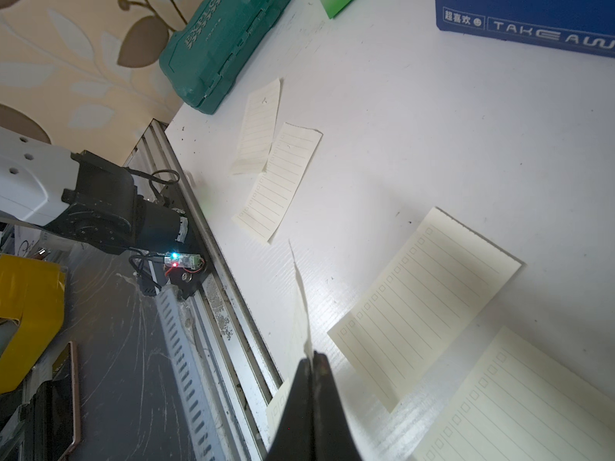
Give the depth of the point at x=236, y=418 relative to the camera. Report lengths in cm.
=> 27.1 cm.
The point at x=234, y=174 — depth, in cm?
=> 37.2 cm.
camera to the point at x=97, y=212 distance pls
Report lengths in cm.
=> 27.8 cm.
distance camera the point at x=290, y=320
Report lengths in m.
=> 0.265 m.
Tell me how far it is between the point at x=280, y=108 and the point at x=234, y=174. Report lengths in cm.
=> 10.9 cm.
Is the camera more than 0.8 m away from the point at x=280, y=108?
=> No.
